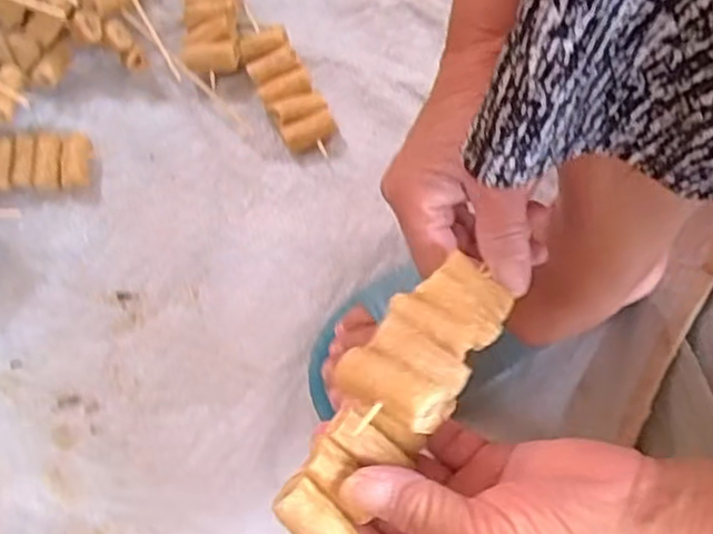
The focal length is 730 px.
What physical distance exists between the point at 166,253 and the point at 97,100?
0.418 feet

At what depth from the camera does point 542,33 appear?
217mm

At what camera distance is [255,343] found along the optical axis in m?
0.47

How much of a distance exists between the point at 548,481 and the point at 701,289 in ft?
0.86

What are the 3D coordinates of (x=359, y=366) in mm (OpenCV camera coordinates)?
(1, 37, 272)

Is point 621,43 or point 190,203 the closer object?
point 621,43

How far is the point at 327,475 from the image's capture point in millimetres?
286

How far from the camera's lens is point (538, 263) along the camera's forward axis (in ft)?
1.21

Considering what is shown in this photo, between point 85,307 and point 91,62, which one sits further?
point 91,62

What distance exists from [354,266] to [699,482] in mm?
267

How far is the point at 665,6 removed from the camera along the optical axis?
0.700 feet

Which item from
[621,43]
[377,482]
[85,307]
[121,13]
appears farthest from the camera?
[121,13]

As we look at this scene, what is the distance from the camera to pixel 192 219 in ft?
1.63

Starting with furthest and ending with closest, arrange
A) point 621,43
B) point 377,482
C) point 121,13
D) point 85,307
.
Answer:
1. point 121,13
2. point 85,307
3. point 377,482
4. point 621,43

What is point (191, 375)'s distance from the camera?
0.46 metres

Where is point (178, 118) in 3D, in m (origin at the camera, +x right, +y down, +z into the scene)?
(-0.129, -0.108, 0.524)

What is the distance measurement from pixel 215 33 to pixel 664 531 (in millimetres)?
426

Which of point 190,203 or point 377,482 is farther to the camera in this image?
point 190,203

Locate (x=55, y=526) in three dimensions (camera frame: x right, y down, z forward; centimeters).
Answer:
(-17.7, 15.3, 42.1)

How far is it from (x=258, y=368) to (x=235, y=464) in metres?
0.06

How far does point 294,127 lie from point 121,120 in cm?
12.5

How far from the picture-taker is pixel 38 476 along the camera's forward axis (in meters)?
0.43

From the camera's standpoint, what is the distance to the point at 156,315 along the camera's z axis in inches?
18.57
